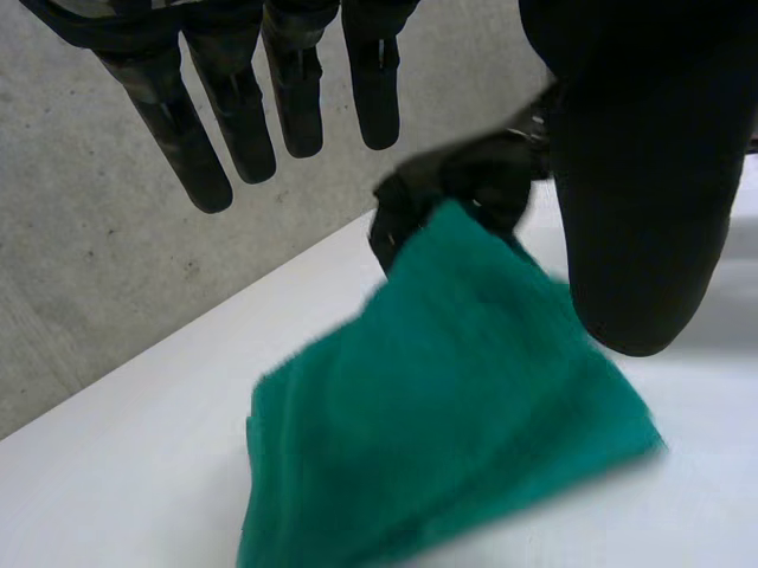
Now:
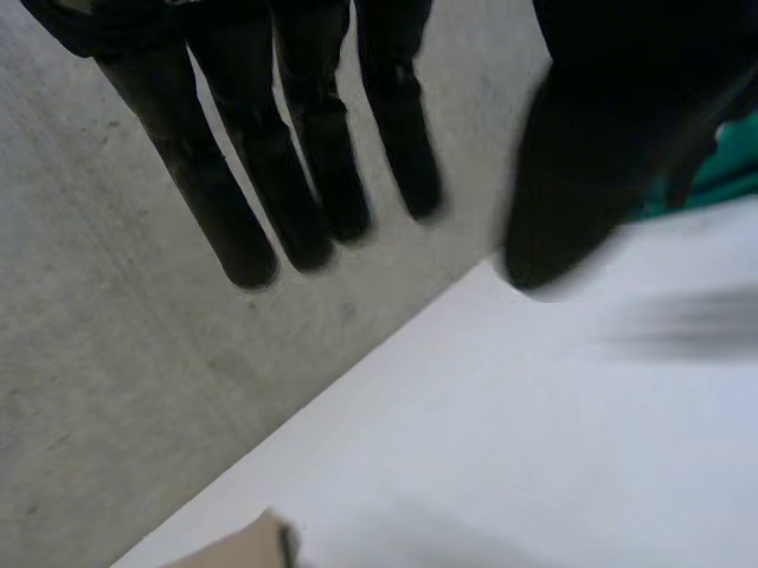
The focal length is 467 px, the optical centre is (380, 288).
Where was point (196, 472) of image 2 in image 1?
[10, 413]
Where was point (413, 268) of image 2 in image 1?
[263, 235]
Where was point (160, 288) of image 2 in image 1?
out of view
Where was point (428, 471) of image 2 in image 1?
[232, 419]
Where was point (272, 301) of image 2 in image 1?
[114, 250]
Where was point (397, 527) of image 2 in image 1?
[197, 462]
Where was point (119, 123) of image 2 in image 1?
out of view
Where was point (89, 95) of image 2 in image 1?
out of view
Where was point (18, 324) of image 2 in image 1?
out of view
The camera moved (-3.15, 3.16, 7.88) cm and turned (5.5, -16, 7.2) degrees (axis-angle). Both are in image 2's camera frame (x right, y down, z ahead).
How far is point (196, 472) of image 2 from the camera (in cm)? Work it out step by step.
Same point in image 1: (10, 413)
Lens distortion: small
Corrected for the turn = (10, 413) rotated by (-5.5, 16, -7.2) degrees = (197, 472)
Disparity in x = 197 - 196 = 1 px, too small to triangulate
Depth ≈ 55.5 cm
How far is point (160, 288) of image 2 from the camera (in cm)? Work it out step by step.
Same point in image 1: out of view, so can't triangulate
Depth ≈ 55.9 cm
